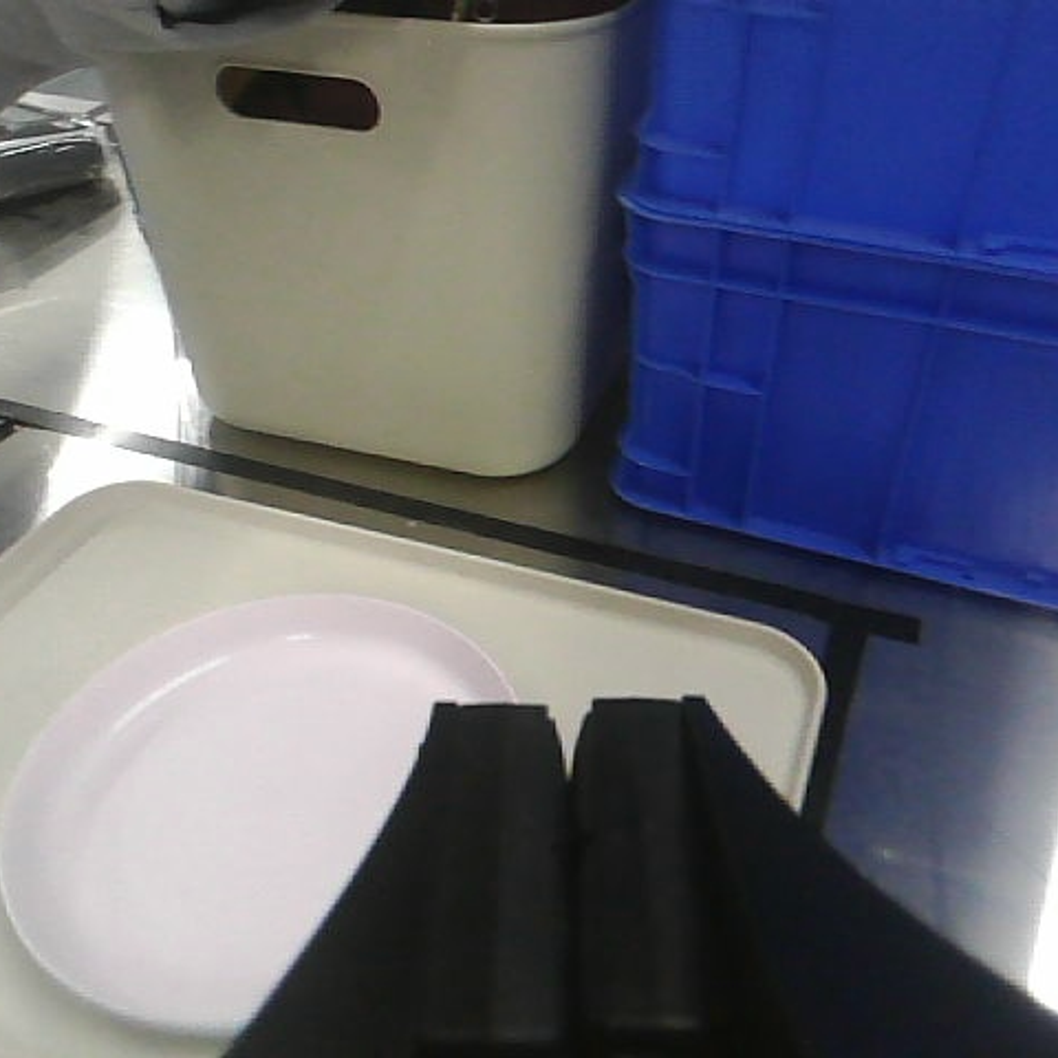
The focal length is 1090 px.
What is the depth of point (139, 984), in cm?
34.7
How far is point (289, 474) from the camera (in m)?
0.58
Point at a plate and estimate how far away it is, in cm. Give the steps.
Position in the image: (199, 803)
Edge pixels: (58, 980), (372, 599)
Apparent size = √((372 - 58)² + (980 - 599)²) = 494 px
Physical size ≈ 17.7 cm
Distance from the camera = focal length × physical size / apparent size = 1090 × 17.7 / 494 = 39.1 cm
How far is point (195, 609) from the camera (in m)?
0.49
